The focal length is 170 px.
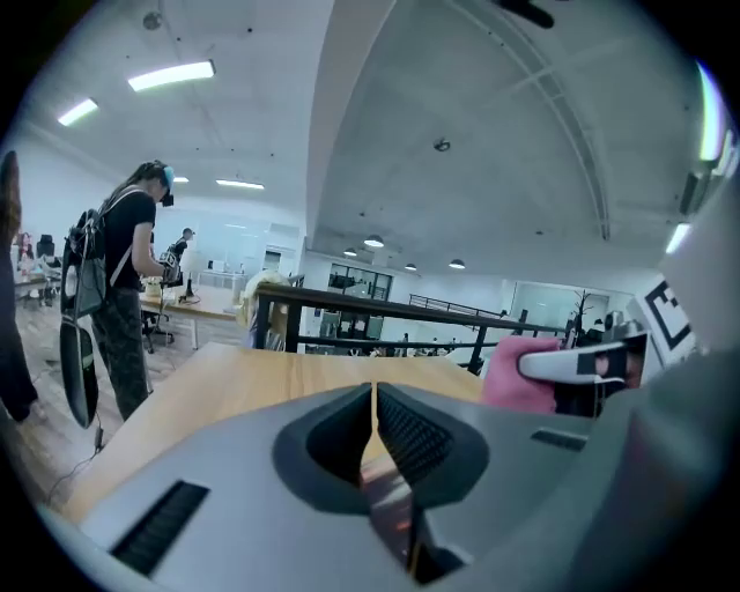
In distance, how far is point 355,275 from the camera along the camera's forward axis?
6.718 m

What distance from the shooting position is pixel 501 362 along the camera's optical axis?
157mm

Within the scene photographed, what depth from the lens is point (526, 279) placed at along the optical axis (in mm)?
4542

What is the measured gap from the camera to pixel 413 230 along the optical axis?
517.4 centimetres

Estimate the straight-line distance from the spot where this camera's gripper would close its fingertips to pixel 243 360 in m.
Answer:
0.639

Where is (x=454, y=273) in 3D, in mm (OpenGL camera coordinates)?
(3305, 955, -6372)

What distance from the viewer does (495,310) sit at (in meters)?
5.086

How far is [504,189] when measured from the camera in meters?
2.486

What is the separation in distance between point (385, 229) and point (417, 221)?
46.83 inches

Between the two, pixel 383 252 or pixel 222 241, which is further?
pixel 383 252

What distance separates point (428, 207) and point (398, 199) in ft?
2.487

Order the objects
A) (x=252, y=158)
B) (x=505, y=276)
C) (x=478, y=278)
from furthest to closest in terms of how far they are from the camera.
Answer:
1. (x=478, y=278)
2. (x=505, y=276)
3. (x=252, y=158)

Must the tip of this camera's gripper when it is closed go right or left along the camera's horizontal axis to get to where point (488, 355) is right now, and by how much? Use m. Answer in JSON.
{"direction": "right", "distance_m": 0.897}

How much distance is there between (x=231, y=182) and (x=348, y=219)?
346.1 centimetres

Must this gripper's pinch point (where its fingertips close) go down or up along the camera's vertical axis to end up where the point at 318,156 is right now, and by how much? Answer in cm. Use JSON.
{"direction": "up", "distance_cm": 138.3}

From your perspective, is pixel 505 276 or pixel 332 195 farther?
pixel 505 276

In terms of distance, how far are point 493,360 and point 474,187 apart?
390.4 cm

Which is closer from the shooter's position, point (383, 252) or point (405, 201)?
point (405, 201)

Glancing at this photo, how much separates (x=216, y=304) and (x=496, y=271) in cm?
706.2

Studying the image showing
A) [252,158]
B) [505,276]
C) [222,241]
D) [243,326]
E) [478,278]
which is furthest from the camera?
[478,278]

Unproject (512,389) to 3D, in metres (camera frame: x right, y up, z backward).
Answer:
(0.146, -0.093, -0.137)

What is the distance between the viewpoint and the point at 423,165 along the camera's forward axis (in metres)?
2.636

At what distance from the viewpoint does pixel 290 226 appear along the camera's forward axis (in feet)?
15.230

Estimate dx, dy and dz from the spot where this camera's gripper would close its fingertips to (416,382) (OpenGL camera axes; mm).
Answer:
(175, -278, -524)

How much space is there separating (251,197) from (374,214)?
11.748ft

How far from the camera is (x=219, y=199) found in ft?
11.918

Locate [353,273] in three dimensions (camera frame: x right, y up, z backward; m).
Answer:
(-0.653, 0.951, -6.697)
